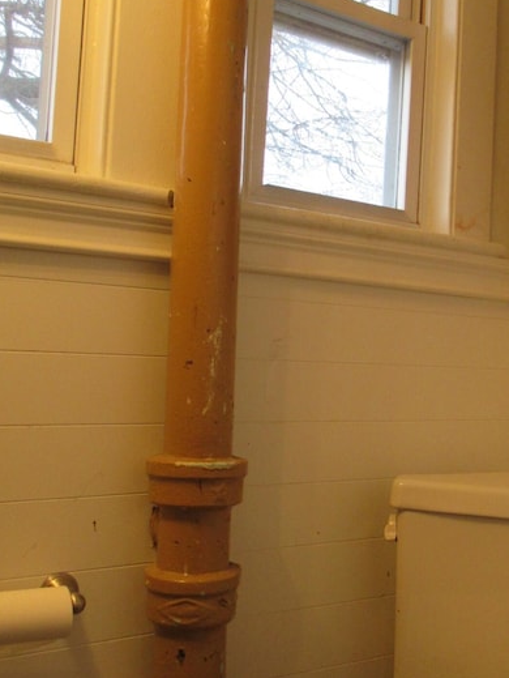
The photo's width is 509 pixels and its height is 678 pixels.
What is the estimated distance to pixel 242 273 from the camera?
1.39 meters

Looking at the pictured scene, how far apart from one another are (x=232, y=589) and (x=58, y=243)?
2.04 feet

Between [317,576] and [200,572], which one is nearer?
[200,572]

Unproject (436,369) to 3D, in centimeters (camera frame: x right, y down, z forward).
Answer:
(40, 7, 162)

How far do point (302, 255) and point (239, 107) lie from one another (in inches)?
12.6

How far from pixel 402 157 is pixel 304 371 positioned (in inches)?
23.3

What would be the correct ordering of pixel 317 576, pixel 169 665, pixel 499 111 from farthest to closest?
pixel 499 111, pixel 317 576, pixel 169 665

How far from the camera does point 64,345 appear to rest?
48.8 inches

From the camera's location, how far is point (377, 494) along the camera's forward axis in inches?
60.3

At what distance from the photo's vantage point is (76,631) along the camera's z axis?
1.24m

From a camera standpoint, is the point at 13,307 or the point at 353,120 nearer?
the point at 13,307

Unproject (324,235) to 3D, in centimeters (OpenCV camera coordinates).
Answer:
(14, -20, 146)

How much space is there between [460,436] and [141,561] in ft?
2.47

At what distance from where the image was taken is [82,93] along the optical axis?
1317 millimetres

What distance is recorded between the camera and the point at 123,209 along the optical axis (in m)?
1.26

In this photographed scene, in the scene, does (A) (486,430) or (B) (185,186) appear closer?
(B) (185,186)

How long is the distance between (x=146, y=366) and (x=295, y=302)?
323mm

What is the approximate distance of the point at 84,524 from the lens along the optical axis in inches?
49.2

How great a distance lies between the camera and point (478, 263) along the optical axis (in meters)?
1.65

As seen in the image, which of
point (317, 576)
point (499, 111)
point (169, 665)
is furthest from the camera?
point (499, 111)

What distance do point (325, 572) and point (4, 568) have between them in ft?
1.96

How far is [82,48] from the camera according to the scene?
1316 millimetres

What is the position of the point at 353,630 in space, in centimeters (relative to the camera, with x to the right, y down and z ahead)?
(20, 57, 149)
